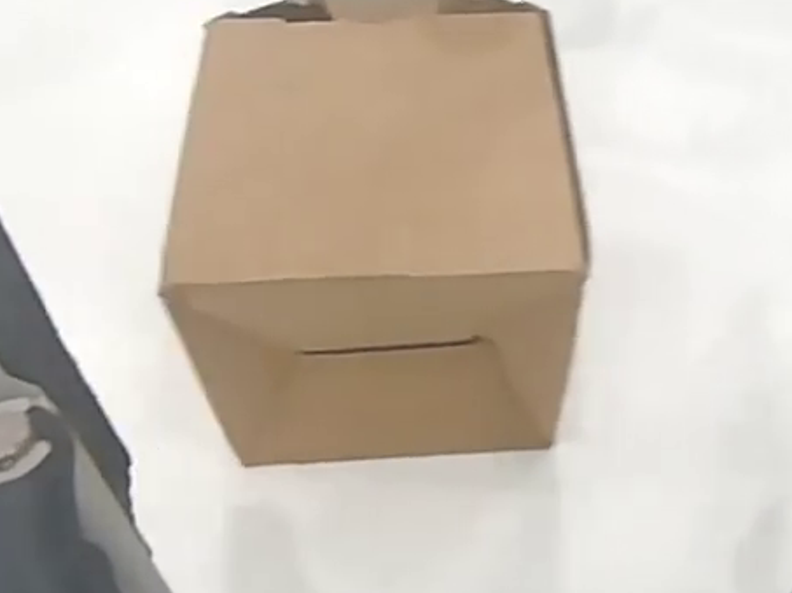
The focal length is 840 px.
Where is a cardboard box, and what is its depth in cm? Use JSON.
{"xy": [376, 252], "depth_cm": 15.8}
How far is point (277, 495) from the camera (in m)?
0.209
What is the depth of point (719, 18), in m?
0.338
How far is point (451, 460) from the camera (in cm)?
21.5
